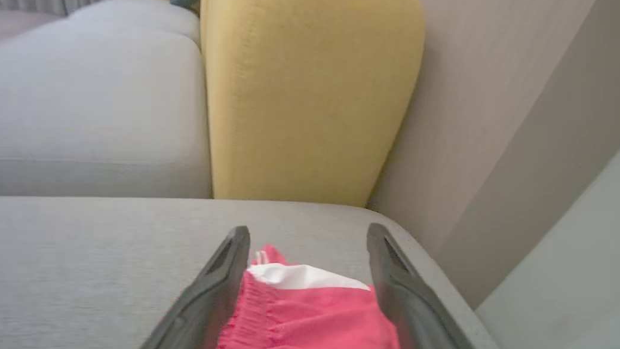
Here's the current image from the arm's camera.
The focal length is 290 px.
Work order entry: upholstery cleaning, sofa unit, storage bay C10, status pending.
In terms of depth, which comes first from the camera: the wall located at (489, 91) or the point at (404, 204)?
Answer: wall located at (489, 91)
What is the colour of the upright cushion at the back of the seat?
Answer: Yellow.
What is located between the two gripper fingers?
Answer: A piece of fabric is located between the two gripper fingers.
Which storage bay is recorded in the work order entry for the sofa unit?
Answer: Storage bay C10.
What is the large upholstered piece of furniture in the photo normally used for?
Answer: It is normally used for sitting or reclining.
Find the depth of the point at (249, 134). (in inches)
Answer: 17.9
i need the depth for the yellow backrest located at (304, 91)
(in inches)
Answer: 17.0
